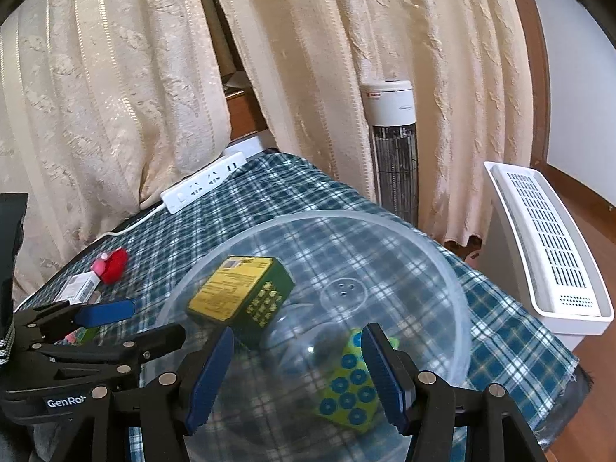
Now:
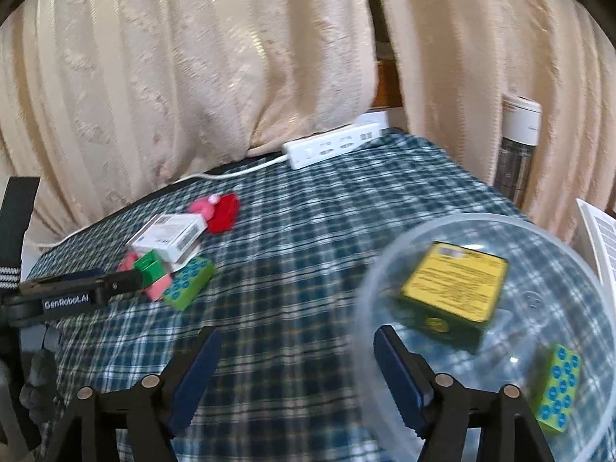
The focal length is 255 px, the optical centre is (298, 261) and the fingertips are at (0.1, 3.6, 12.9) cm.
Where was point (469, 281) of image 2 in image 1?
[231, 287]
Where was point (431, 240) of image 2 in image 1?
[227, 256]
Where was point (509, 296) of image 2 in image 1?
[315, 289]
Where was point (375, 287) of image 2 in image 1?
[173, 307]
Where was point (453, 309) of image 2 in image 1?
[212, 313]
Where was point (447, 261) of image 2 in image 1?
[226, 272]
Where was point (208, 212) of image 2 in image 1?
[100, 268]
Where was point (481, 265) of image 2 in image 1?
[250, 268]
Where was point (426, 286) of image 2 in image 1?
[202, 298]
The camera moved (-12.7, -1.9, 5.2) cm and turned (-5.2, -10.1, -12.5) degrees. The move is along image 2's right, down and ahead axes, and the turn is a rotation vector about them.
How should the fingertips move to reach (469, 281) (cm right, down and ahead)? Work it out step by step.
Match in image 1: (231, 287)
Lens distortion: too large to triangulate
Estimated depth ~ 13.7 cm
Right of the camera ~ 10.9 cm
Down from the camera ~ 1.3 cm
From the fingertips = (right, down, depth) - fingertips = (10.9, 1.3, 13.7) - (0.1, 3.6, 12.9) = (10.8, -2.3, 0.8) cm
Between the fingers? no
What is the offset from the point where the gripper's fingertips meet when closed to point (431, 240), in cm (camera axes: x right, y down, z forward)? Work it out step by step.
Match in image 1: (227, 256)
Lens distortion: too large to triangulate
Estimated depth ~ 18.7 cm
Right of the camera ~ 10.8 cm
Down from the camera ~ -1.7 cm
From the fingertips = (right, down, depth) - fingertips = (10.8, -1.7, 18.7) - (0.1, 3.6, 12.9) = (10.7, -5.3, 5.8) cm
Between the fingers? no
